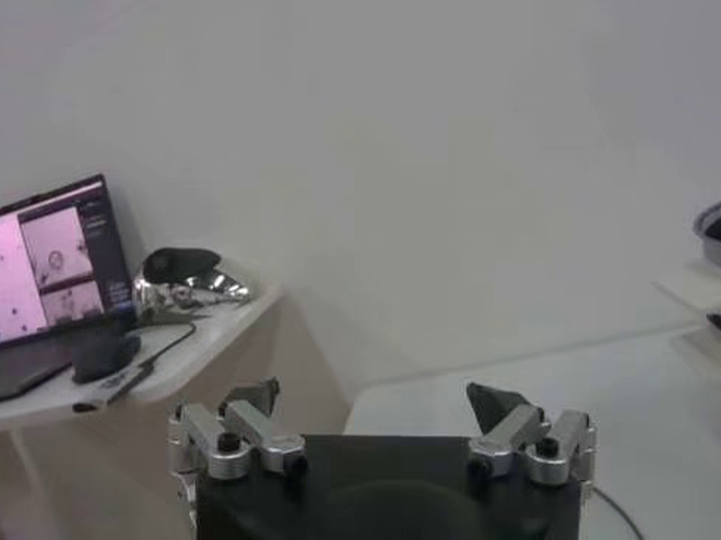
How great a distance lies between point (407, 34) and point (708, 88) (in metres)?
0.41

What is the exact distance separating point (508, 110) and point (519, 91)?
0.092 feet

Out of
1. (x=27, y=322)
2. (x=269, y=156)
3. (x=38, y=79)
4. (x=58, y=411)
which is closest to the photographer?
(x=58, y=411)

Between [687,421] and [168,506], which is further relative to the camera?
[168,506]

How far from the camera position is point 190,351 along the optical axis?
1.875 ft

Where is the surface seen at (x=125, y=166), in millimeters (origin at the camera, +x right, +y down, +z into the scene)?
(-412, -181, 843)

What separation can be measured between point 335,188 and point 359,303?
189 mm

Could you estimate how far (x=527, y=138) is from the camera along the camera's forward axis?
0.69 metres

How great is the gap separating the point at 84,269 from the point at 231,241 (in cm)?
28.8

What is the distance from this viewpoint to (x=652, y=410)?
54.4cm

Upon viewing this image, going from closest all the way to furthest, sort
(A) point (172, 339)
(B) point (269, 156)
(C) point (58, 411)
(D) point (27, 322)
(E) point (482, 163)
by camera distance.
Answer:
1. (C) point (58, 411)
2. (A) point (172, 339)
3. (E) point (482, 163)
4. (B) point (269, 156)
5. (D) point (27, 322)

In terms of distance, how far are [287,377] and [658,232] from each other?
24.62 inches

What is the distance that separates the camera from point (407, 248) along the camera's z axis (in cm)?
76.1

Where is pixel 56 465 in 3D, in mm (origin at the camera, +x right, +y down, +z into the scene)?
(-658, 424, 1023)

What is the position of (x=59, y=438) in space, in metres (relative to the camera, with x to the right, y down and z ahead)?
(-0.640, 0.356, 1.006)

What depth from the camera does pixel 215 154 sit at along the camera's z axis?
802 mm

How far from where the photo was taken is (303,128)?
760 mm

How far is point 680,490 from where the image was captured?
42.6cm

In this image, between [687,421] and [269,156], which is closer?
[687,421]

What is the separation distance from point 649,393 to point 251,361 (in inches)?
24.16

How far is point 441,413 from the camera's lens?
67.5cm

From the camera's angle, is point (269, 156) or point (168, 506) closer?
point (269, 156)

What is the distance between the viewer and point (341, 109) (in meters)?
0.74
